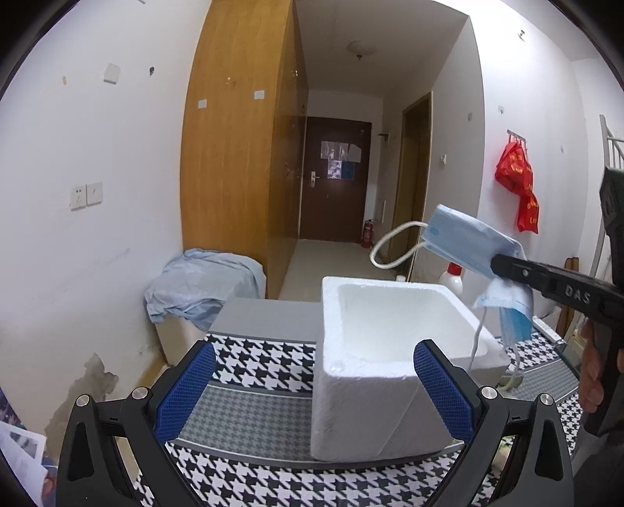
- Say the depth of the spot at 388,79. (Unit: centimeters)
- The camera is 235 cm from the spot at 388,79.
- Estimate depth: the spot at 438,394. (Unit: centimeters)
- It's 8 cm away.
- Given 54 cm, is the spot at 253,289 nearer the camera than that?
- nope
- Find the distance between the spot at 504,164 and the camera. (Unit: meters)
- Around 0.99 m.
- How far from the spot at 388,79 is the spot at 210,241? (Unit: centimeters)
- 306 cm or so.
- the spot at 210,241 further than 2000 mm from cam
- nope
